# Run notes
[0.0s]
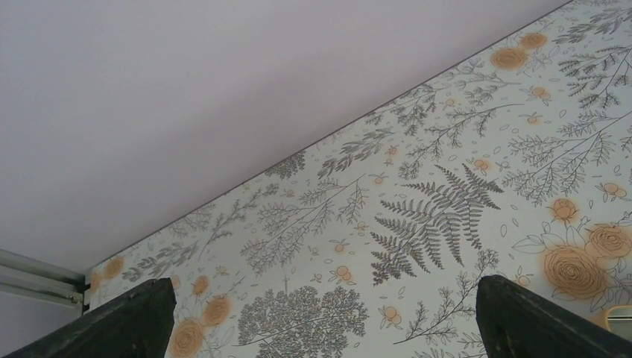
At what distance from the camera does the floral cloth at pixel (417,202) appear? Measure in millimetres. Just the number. 336
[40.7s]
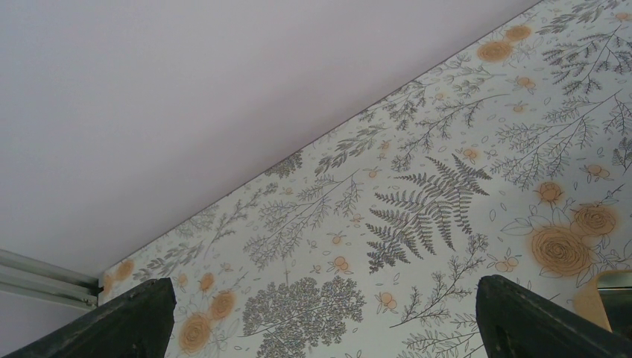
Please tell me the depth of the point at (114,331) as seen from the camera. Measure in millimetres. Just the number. 69
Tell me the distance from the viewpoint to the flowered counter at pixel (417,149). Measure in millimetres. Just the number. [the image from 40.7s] 375
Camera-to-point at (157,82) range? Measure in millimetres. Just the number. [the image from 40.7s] 324
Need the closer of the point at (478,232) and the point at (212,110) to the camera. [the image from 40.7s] point at (478,232)
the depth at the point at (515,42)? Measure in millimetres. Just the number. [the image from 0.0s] 409
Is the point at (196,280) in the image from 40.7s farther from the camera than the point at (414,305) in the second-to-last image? Yes.
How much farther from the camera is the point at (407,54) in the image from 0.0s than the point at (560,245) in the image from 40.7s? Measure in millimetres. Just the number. 126
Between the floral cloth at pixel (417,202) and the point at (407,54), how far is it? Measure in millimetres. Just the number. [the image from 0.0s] 189
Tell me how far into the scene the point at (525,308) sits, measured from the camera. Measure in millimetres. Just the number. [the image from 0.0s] 71
